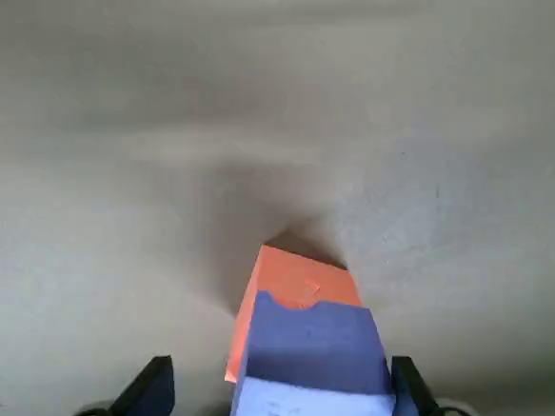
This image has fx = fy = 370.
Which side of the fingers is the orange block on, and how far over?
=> Right by 0.5 cm.
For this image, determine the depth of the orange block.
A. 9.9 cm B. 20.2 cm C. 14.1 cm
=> B
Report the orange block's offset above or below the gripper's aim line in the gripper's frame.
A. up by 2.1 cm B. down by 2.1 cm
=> A
